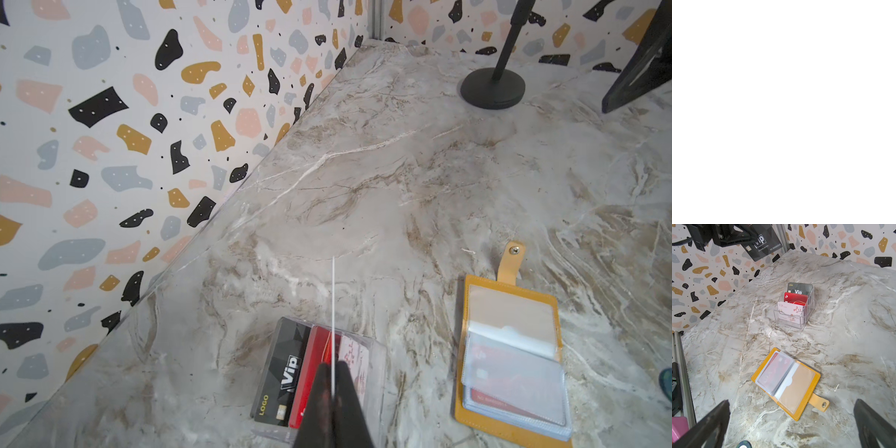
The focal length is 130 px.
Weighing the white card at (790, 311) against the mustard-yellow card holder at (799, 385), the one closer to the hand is the mustard-yellow card holder.
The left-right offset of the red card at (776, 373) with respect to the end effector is four centimetres to the left.
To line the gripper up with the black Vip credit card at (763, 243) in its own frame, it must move thirteen centimetres up.
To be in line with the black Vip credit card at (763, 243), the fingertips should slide five centimetres to the left.
